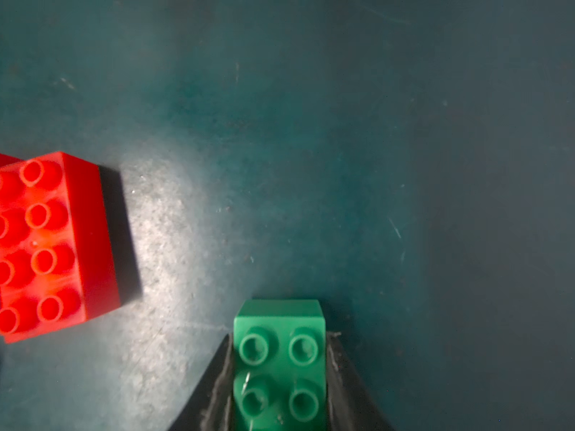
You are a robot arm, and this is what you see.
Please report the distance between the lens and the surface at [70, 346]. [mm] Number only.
106
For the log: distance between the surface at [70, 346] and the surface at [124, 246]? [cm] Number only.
4.9
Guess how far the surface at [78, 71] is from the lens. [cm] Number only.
11.9
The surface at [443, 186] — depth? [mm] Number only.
123
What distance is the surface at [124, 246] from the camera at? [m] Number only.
0.112
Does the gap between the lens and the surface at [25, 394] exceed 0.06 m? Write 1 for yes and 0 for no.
1
